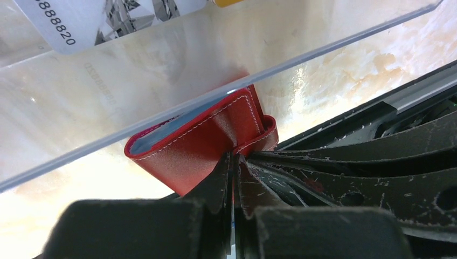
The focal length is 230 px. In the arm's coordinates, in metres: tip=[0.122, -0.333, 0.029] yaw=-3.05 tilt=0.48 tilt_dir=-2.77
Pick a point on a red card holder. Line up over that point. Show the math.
Red card holder: at (232, 128)
Spot straight below the gripper: (219, 140)
Gap right in the picture ≈ 0.001 m
Gap up in the picture ≈ 0.025 m
Picture right, in the arm's axes = (cos(yaw), sin(yaw)) = (cos(-3.05), sin(-3.05)) = (-0.996, -0.091)
Picture up, in the arm's axes = (-sin(yaw), cos(yaw)) = (0.091, -0.996)
Move = gap right · picture right + gap up · picture up = 0.001 · (-0.996, -0.091) + 0.025 · (0.091, -0.996) = (0.001, -0.025) m
New position = tip + move = (0.122, -0.333) + (0.001, -0.025) = (0.123, -0.358) m
Distance to move = √(0.001² + (-0.025)²) = 0.025 m
Lined up before moving (within 0.02 m)? 0.025 ≥ 0.02, so no
